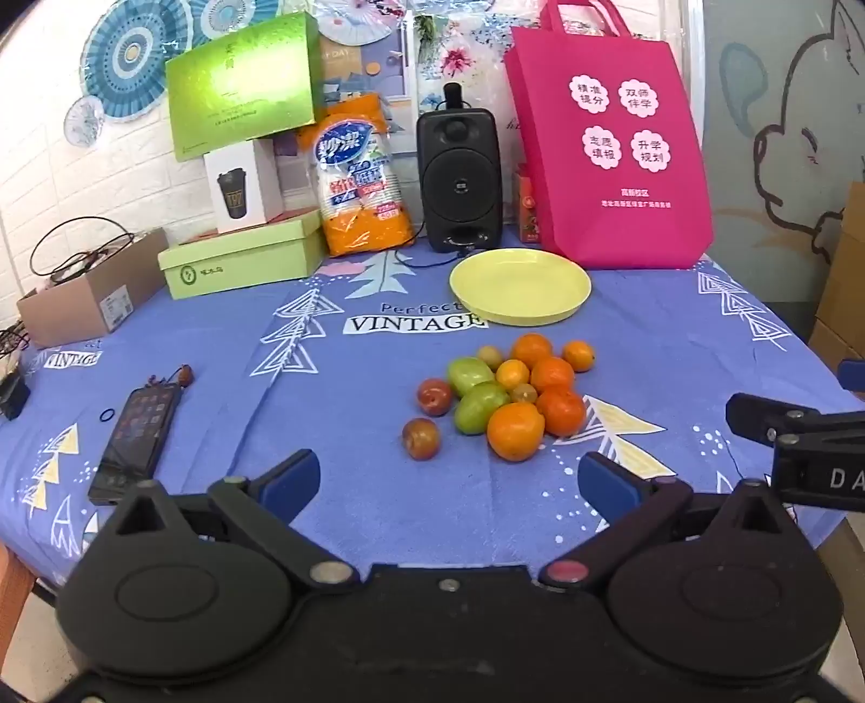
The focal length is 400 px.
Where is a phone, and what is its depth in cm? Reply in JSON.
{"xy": [136, 443], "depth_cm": 31.1}
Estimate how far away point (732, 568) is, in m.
0.049
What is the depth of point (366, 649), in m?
0.042
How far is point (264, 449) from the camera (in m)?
0.323
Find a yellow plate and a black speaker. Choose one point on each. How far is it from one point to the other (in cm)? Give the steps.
Yellow plate: pixel (508, 286), depth ≈ 54.0 cm
Black speaker: pixel (458, 140), depth ≈ 55.6 cm
Gap across the image ≈ 24.6 cm
Depth gap = 55.6 − 54.0 = 1.6 cm
Total distance = √(gap across the image² + depth gap²) = √(24.6² + 1.6²) = 24.7 cm
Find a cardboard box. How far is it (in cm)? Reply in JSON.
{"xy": [130, 277], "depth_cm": 58.0}
